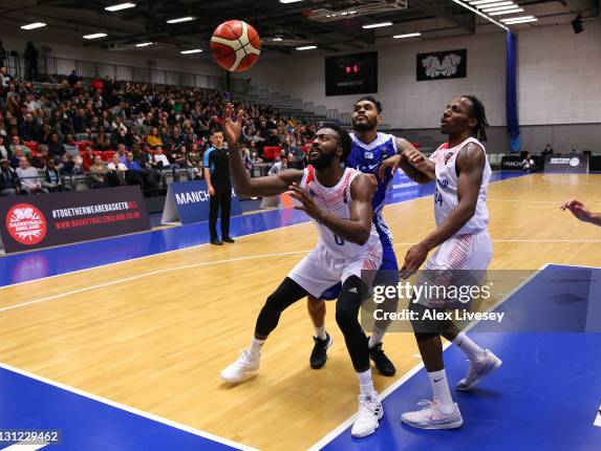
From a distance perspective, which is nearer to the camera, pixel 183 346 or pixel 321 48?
pixel 183 346

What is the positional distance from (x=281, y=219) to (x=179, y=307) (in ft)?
23.1

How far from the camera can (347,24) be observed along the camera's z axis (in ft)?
90.1

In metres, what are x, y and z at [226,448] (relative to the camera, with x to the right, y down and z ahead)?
(-0.41, 1.24, 3.06)

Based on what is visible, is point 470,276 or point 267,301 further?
point 267,301

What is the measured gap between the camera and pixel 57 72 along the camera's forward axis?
2593 centimetres

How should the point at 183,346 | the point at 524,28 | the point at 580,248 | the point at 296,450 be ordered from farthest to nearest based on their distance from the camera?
1. the point at 524,28
2. the point at 580,248
3. the point at 183,346
4. the point at 296,450

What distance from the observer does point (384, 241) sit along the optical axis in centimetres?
412

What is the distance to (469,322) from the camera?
16.3 ft

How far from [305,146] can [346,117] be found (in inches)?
440

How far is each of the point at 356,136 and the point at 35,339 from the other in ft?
11.3

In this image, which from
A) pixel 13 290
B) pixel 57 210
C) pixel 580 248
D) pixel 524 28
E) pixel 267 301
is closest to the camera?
pixel 267 301

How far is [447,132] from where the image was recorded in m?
3.41

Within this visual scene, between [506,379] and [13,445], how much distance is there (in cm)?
322

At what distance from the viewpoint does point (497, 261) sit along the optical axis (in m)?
7.69

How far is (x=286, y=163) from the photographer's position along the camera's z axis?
17.7 meters

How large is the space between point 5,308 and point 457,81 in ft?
93.9

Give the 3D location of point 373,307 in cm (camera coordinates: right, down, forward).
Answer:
(53, 59, 394)

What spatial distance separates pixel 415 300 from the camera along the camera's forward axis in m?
3.22

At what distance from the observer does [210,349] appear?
4.70 m

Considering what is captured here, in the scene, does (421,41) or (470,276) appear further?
(421,41)

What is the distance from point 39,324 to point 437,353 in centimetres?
410

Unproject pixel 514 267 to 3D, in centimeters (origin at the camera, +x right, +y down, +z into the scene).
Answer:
(285, 57, 733)
